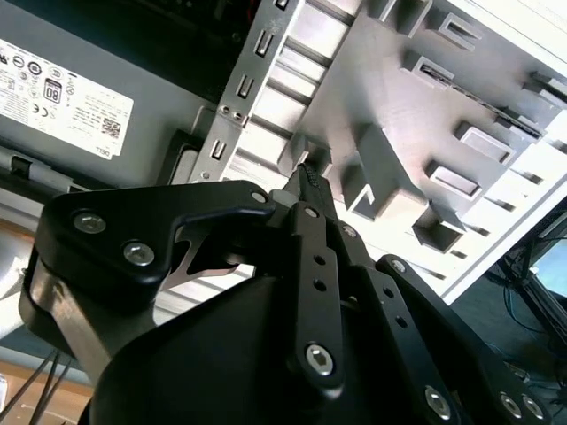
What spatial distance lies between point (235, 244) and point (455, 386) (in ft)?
0.24

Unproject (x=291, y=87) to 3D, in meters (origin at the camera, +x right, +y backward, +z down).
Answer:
(0.009, -0.337, -0.118)

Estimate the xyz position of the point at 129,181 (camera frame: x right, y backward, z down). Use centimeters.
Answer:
(-9.5, -21.8, -1.8)

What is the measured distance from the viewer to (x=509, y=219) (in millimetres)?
406

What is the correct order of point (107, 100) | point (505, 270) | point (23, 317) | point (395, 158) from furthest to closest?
point (505, 270), point (395, 158), point (107, 100), point (23, 317)

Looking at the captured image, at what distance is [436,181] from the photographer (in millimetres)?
363

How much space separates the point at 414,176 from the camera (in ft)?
1.23

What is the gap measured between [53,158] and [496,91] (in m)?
0.37

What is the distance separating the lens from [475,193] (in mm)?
369

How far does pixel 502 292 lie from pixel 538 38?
1456 millimetres

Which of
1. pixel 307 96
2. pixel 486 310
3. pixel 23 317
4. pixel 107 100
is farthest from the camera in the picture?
pixel 486 310

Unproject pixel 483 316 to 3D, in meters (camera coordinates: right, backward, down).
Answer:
(0.902, -1.562, 0.481)

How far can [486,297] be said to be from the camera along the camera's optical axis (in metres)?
1.49

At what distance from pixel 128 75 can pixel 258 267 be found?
5.33 inches

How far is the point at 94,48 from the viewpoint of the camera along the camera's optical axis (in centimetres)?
17.8

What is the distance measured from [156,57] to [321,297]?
0.612 ft

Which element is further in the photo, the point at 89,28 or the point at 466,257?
the point at 466,257

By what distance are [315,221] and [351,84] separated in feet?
0.81

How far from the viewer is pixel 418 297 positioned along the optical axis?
108 mm

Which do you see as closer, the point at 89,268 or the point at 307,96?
the point at 89,268

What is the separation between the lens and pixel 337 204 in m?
0.40

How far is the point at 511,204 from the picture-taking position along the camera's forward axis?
0.40 metres

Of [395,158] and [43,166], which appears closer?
[43,166]
